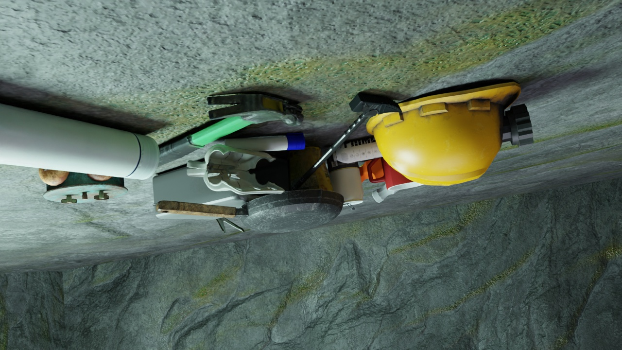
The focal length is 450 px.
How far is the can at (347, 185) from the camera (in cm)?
92.1
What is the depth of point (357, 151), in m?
0.85
